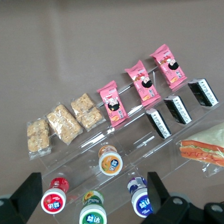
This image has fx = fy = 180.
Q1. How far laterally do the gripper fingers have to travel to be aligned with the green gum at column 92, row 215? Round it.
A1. 2 cm to the left.

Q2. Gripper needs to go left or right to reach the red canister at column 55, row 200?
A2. Looks like left.

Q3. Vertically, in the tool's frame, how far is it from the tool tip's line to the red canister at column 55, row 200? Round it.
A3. I'd say 18 cm down.

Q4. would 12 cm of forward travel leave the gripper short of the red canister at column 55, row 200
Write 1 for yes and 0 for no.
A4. 1

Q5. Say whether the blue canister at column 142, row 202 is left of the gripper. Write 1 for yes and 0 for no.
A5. 0

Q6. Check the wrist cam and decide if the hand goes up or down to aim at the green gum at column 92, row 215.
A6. Shift down, then it points at the green gum at column 92, row 215.

